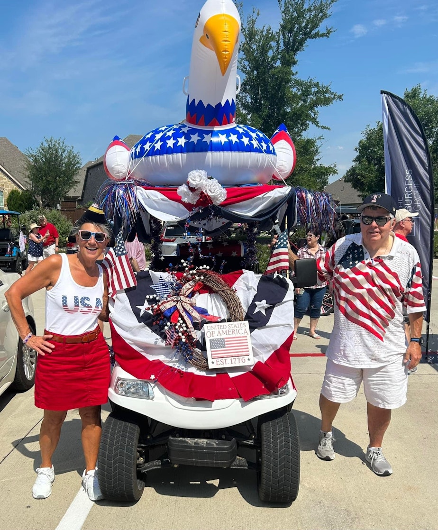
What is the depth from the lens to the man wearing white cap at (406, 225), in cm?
480.1
